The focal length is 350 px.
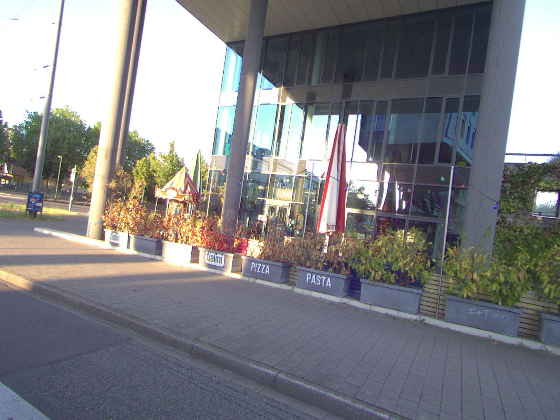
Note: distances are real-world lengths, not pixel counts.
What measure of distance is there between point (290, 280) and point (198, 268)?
225 cm

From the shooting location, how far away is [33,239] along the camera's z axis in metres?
9.50

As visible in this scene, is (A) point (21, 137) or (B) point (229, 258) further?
(A) point (21, 137)

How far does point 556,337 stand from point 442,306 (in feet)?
5.34

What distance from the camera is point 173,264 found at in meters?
8.38

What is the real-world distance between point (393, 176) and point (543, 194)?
7.96m

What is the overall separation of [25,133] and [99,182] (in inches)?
2514

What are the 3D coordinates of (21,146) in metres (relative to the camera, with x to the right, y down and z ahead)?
(-45.46, -10.66, 58.86)

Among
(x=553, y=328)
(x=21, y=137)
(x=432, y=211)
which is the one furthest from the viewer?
(x=21, y=137)

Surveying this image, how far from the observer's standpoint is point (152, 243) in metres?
8.80

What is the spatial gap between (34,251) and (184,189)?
4795 millimetres

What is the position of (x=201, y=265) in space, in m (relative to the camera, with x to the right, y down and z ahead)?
(-1.86, 1.27, 8.05)

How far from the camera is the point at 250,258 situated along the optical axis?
760 centimetres

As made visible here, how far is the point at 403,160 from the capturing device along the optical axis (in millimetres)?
14677

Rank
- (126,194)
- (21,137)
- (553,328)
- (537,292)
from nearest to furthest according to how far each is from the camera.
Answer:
(553,328) → (537,292) → (126,194) → (21,137)

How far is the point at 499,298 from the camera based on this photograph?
5.49m

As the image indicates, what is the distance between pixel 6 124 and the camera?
4975cm

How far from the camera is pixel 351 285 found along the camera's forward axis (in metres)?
7.06

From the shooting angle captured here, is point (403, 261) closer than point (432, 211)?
Yes

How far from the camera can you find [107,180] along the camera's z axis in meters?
11.3

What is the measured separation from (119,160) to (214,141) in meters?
6.91

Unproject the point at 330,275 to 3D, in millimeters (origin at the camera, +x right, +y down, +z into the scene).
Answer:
(956, 1206, 6581)

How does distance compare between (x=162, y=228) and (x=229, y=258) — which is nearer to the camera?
(x=229, y=258)
